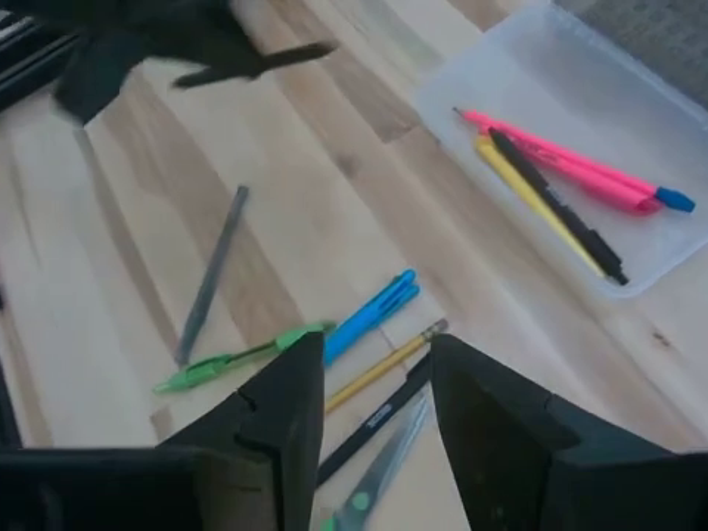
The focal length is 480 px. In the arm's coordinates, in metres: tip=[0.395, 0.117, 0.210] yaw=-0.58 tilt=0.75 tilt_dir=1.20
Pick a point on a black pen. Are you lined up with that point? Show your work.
Black pen: at (586, 235)
Where the gripper would land, going straight down: (413, 417)
Error right in the image ≈ 0.125 m
Error up in the image ≈ 0.116 m
Image right, in the arm's axes = (cos(yaw), sin(yaw)) = (cos(-0.58), sin(-0.58)) = (0.836, -0.548)
Image up, in the arm's axes = (-sin(yaw), cos(yaw)) = (0.548, 0.836)
Move = error right · image right + error up · image up = 0.125 · (0.836, -0.548) + 0.116 · (0.548, 0.836) = (0.168, 0.028) m
Target = tip + move = (0.395, 0.117) + (0.168, 0.028) = (0.563, 0.145) m
Length of the move = √(0.168² + 0.028²) = 0.170 m
Lined up (within 0.02 m)? 0.170 ≥ 0.02, so no
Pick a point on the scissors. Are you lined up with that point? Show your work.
Scissors: at (385, 469)
Where the gripper would land, going straight down: (413, 417)
Error right in the image ≈ -0.019 m
Error up in the image ≈ -0.033 m
Image right, in the arm's axes = (cos(yaw), sin(yaw)) = (cos(-0.58), sin(-0.58)) = (0.836, -0.548)
Image up, in the arm's axes = (-sin(yaw), cos(yaw)) = (0.548, 0.836)
Move = error right · image right + error up · image up = -0.019 · (0.836, -0.548) + (-0.033) · (0.548, 0.836) = (-0.034, -0.017) m
Target = tip + move = (0.395, 0.117) + (-0.034, -0.017) = (0.361, 0.100) m
Length of the move = √((-0.034)² + (-0.017)²) = 0.038 m
Lined up (within 0.02 m)? 0.038 ≥ 0.02, so no
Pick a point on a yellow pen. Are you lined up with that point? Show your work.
Yellow pen: at (487, 149)
Where the gripper would land, going straight down: (413, 417)
Error right in the image ≈ 0.068 m
Error up in the image ≈ 0.193 m
Image right, in the arm's axes = (cos(yaw), sin(yaw)) = (cos(-0.58), sin(-0.58)) = (0.836, -0.548)
Image up, in the arm's axes = (-sin(yaw), cos(yaw)) = (0.548, 0.836)
Move = error right · image right + error up · image up = 0.068 · (0.836, -0.548) + 0.193 · (0.548, 0.836) = (0.163, 0.124) m
Target = tip + move = (0.395, 0.117) + (0.163, 0.124) = (0.558, 0.241) m
Length of the move = √(0.163² + 0.124²) = 0.205 m
Lined up (within 0.02 m)? 0.205 ≥ 0.02, so no
